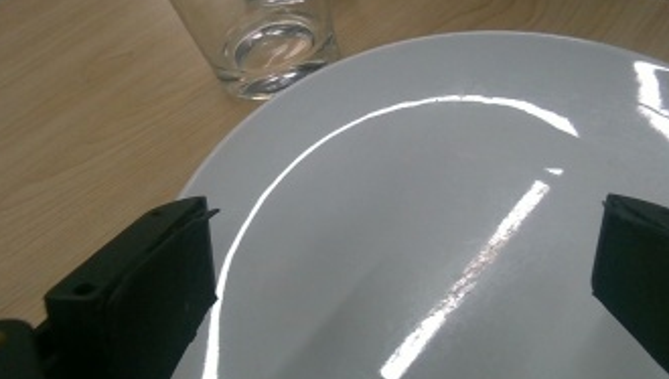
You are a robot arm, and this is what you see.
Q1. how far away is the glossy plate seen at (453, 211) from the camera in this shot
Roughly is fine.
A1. 15 centimetres

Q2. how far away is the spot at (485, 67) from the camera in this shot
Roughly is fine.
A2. 18 centimetres

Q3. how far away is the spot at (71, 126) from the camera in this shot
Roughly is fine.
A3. 24 centimetres

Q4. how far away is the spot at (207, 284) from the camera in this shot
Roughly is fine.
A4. 9 centimetres

